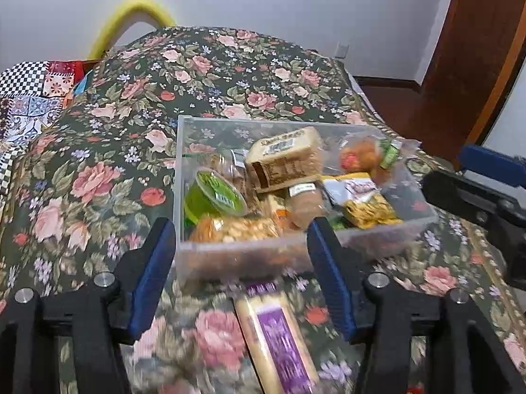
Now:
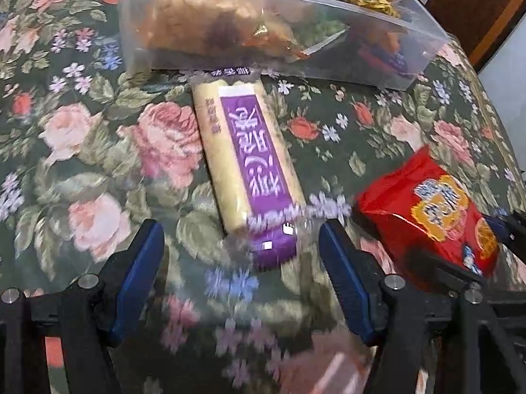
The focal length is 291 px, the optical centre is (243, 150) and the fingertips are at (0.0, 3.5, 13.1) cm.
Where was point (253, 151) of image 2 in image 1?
[282, 351]
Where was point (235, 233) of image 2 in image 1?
out of view
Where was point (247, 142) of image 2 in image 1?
[278, 345]
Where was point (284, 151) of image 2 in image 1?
[303, 347]
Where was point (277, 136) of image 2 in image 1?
[298, 337]
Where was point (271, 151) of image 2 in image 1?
[294, 349]
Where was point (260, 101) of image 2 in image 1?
[285, 312]
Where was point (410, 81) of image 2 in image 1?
[404, 246]
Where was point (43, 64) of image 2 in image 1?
[103, 269]
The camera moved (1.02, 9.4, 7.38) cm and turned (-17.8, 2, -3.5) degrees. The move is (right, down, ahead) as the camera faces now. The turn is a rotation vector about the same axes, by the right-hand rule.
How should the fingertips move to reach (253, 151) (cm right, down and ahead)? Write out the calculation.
Match in image 1: (282, 351)
Lens distortion: too large to triangulate
Depth by eye ≈ 15.1 cm
Right of the camera = (x − centre x) × depth ÷ focal length = (253 − 243) × 15.1 ÷ 291 = 0.5 cm
Down from the camera = (y − centre y) × depth ÷ focal length = (151 − 150) × 15.1 ÷ 291 = 0.1 cm
From the fingertips = (right, down, depth) − fingertips = (0.5, 0.1, 15.1) − (0.0, 3.5, 13.1) = (0.5, -3.4, 2.0) cm
Between the fingers? no
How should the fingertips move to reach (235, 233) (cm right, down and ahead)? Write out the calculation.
Match in image 1: out of view, so can't triangulate
Depth by eye ≈ 13.6 cm
Right of the camera = (x − centre x) × depth ÷ focal length = (235 − 243) × 13.6 ÷ 291 = -0.4 cm
Down from the camera = (y − centre y) × depth ÷ focal length = (233 − 150) × 13.6 ÷ 291 = 3.9 cm
From the fingertips = (right, down, depth) − fingertips = (-0.4, 3.9, 13.6) − (0.0, 3.5, 13.1) = (-0.4, 0.4, 0.5) cm
Between the fingers? yes
